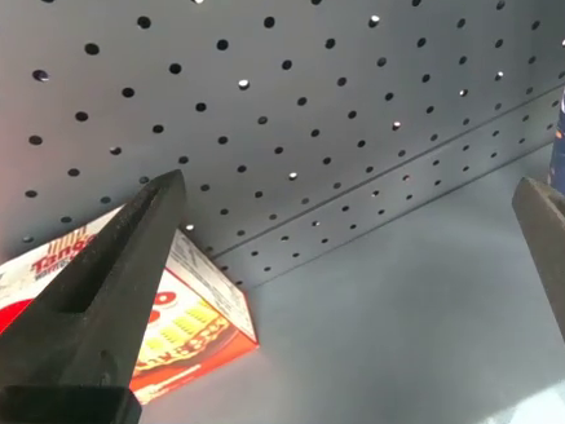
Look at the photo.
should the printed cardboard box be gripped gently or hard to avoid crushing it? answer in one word gently
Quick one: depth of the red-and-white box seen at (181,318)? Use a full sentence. The red-and-white box seen at (181,318) has a depth from the camera of 25.2 cm.
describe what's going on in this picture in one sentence a gripper's fingers reach into a mostly empty grey metal shelf, with a printed food box sitting on the left side.
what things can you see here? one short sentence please a red and white box, a grey shelf with a perforated back panel, dark gripper fingers and part of a dark blue item at the right edge.
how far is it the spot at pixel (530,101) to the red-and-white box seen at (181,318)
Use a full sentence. The straight-line distance between the spot at pixel (530,101) and the red-and-white box seen at (181,318) is 27.5 cm.
